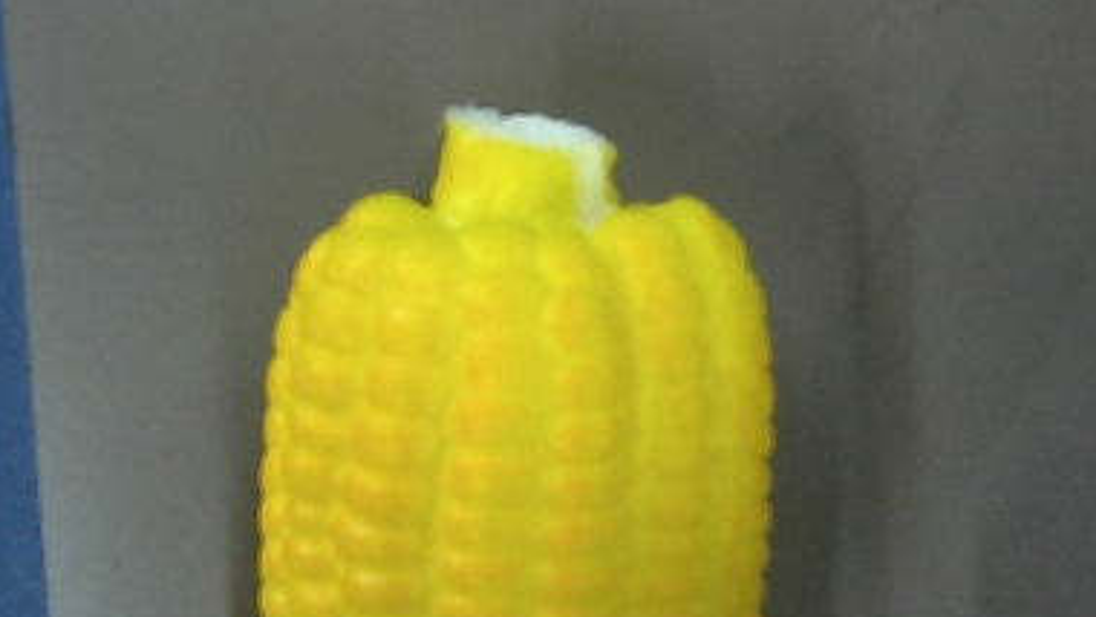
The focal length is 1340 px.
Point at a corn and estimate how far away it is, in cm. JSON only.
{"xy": [520, 433], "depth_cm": 11.6}
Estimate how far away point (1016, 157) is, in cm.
15.6
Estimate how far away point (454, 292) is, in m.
0.118
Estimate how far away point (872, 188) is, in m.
0.156
